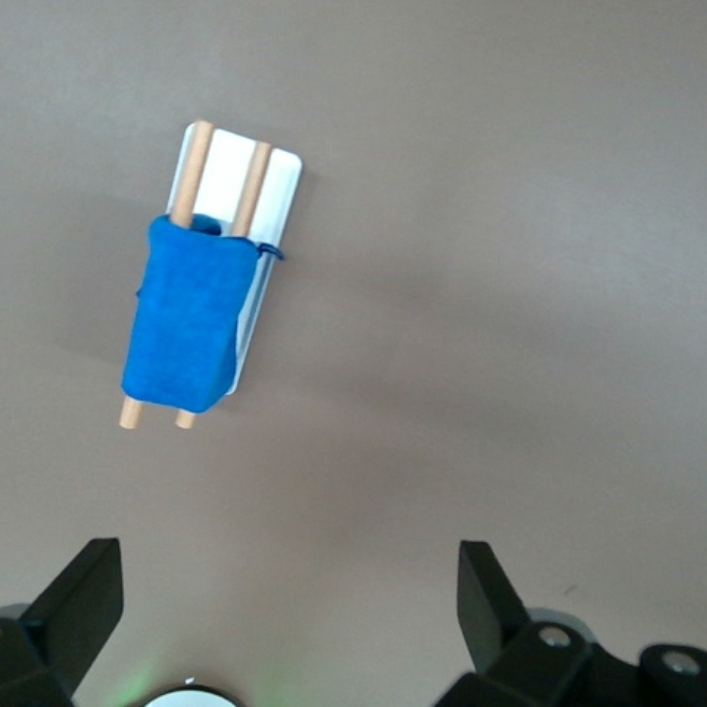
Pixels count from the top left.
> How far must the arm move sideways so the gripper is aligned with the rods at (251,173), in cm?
Left: 4.6cm
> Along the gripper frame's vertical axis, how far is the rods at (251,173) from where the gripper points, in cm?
Up: 17.7cm
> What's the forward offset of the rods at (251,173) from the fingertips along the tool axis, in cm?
About 27.5cm
